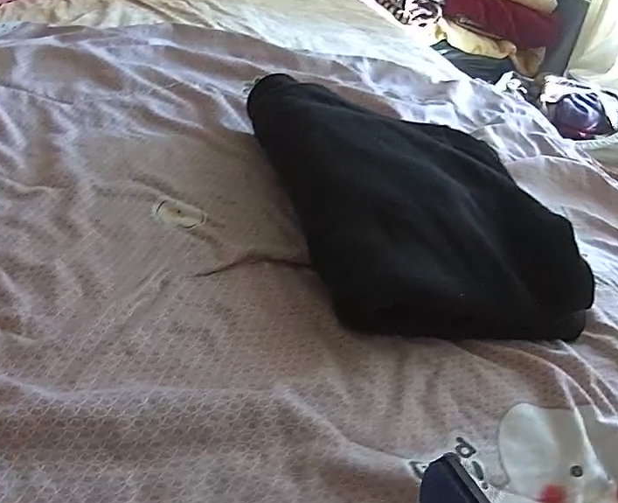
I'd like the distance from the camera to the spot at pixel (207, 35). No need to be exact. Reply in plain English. From where the picture was taken, the spot at pixel (207, 35) is about 24 in away.
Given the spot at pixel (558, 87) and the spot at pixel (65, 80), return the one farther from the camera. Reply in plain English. Between the spot at pixel (558, 87) and the spot at pixel (65, 80), the greater distance from the camera belongs to the spot at pixel (558, 87).
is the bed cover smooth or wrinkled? wrinkled
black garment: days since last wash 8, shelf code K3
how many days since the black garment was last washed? 8 days
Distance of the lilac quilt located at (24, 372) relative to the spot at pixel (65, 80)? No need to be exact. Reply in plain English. Measured point to point, the spot at pixel (65, 80) and the lilac quilt located at (24, 372) are 13 in apart.
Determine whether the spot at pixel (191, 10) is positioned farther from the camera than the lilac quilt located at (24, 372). Yes
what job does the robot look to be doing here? folding a piece of clothing
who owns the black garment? Can't tell who owns it from the photo.
